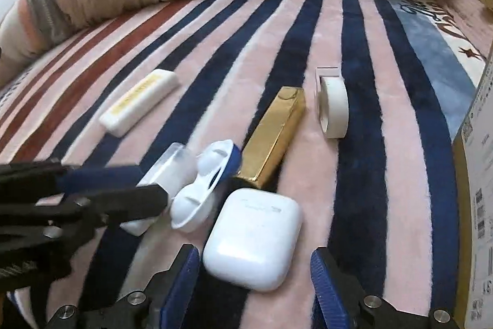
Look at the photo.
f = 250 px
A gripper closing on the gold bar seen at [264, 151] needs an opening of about 2.4 cm.
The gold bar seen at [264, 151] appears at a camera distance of 14.7 cm.
